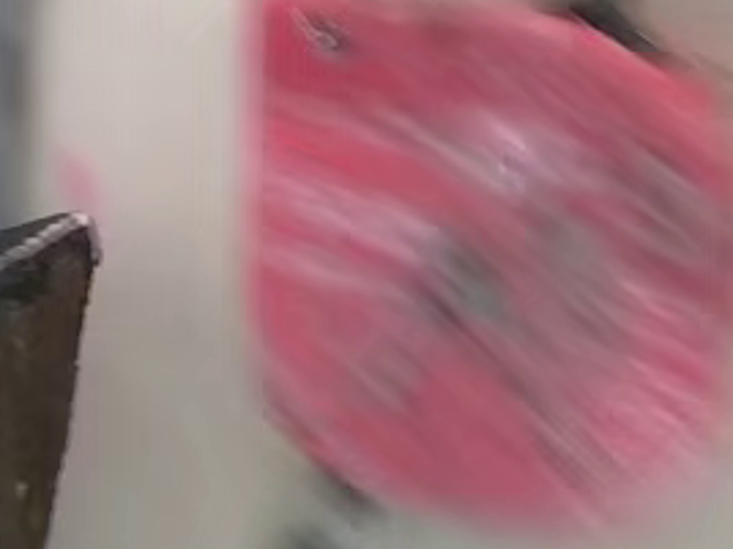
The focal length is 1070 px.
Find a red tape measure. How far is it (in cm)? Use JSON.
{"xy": [493, 255], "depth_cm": 10.4}
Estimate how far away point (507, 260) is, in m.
0.10
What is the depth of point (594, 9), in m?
0.11
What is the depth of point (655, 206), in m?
0.10
